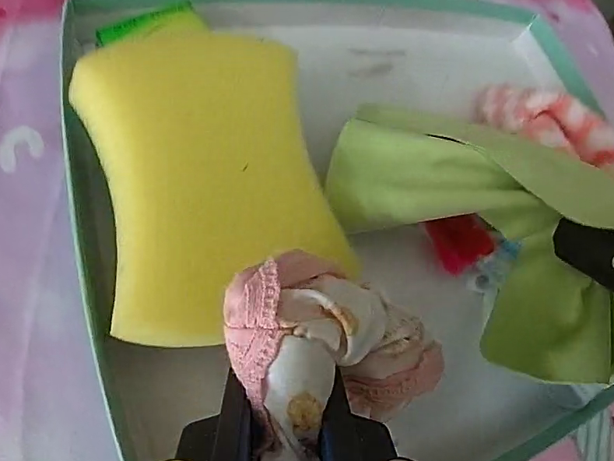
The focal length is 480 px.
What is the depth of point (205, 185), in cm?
13.3
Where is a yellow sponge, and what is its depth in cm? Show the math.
Location: (191, 119)
Edge pixels: (112, 201), (311, 165)
Size in pixels = sqrt((311 - 112)^2 + (201 - 165)^2) = 202 px
True size ≈ 6.2 cm
Depth = focal length * true size / size in pixels = 480 * 6.2 / 202 = 14.7 cm
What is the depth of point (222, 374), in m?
0.167
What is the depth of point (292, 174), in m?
0.145
